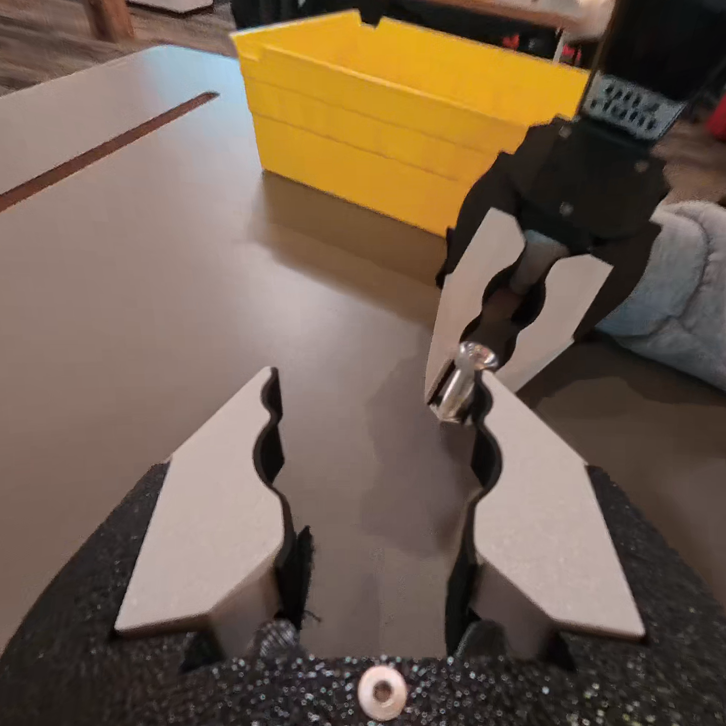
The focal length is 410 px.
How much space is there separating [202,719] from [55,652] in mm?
27

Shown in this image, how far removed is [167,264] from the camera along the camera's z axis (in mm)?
320

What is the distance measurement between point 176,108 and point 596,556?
25.00 inches

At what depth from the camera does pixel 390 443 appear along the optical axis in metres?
0.225

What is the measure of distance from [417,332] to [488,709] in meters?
0.259

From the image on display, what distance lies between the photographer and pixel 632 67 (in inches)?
6.71

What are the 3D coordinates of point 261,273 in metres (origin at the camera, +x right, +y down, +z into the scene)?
(-0.076, -0.064, 0.324)

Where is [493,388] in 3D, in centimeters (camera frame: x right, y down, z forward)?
(3.8, 0.8, 11.7)

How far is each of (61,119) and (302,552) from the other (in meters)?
0.537

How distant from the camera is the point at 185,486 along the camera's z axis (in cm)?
8.3

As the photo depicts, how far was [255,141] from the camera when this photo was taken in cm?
49.3

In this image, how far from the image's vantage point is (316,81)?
1.160 ft

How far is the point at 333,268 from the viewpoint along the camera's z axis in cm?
33.8

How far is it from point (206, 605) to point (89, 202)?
40.7 cm

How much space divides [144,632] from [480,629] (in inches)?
1.94

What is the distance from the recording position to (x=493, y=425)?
10.1 cm

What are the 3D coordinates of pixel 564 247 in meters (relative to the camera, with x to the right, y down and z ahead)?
(0.106, -0.058, 0.218)

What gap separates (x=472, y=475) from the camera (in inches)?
8.42
